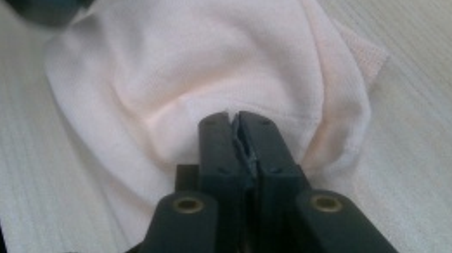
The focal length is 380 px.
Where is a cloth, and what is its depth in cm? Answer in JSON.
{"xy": [226, 42], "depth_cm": 10.2}
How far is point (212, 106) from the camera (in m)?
0.101
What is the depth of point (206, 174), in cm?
7.2
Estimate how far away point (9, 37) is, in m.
0.156
